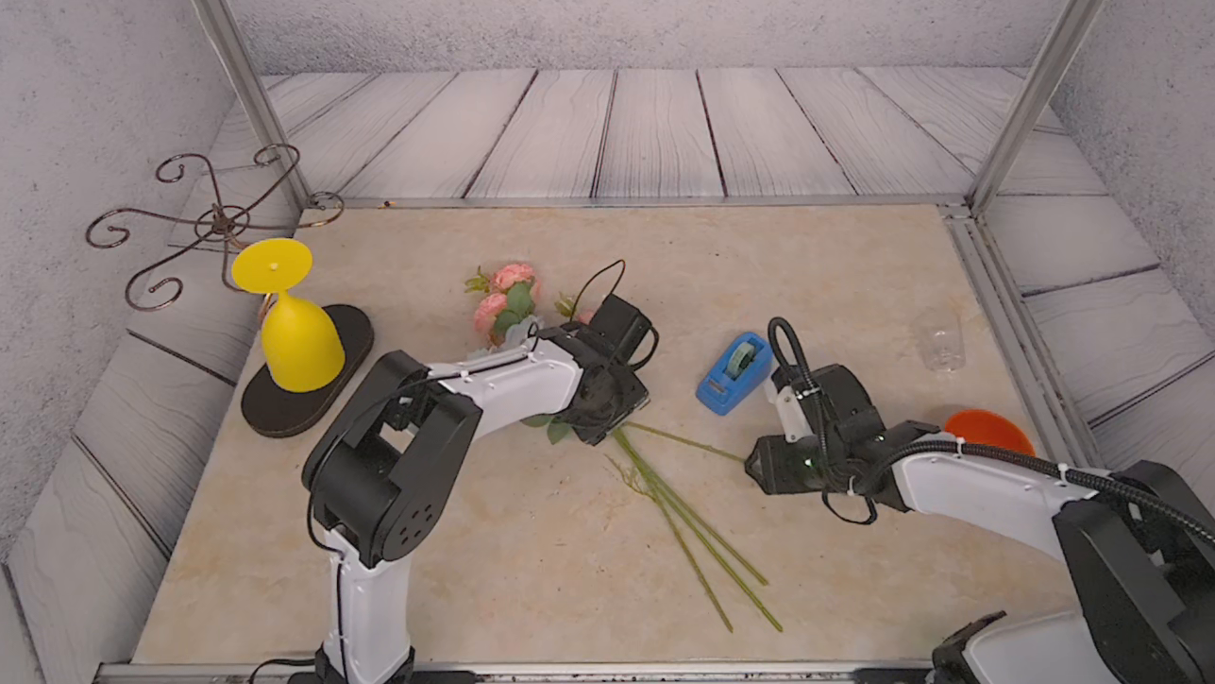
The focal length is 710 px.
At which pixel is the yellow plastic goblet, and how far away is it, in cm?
(299, 345), 77.0 cm
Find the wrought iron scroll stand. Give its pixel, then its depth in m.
(223, 222), 0.774 m
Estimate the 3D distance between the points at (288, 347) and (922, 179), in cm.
104.7
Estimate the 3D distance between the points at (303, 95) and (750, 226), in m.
0.753
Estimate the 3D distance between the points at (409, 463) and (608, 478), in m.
0.460
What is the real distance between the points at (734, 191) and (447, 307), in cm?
54.1
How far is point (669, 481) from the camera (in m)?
0.911
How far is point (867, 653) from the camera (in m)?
0.789
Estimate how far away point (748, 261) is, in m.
1.157
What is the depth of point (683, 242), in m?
1.184
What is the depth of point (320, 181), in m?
1.249
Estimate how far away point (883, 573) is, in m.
0.842
